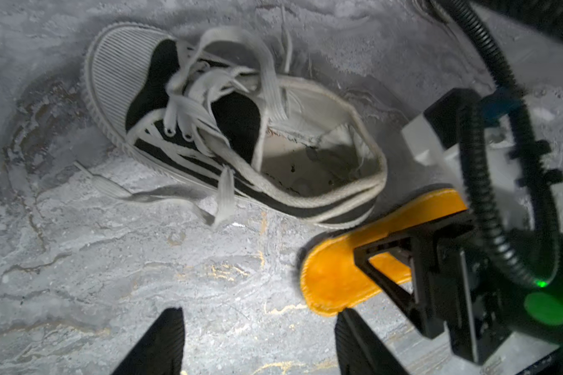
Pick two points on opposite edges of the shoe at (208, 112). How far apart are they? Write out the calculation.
Real size ≈ 22.8 cm
Edges: (100, 33), (359, 222)
Size in the image = √((359 − 100)² + (222 − 33)²) = 321 px
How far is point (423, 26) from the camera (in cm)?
29.8
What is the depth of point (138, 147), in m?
0.200
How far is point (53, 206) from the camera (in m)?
0.217
